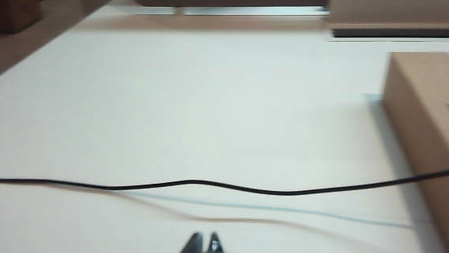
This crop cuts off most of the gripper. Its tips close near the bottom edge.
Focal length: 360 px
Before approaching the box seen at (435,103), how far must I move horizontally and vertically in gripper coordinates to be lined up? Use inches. Right 7.1 inches and down 3.1 inches
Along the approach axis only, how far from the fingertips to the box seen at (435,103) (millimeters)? 215 millimeters
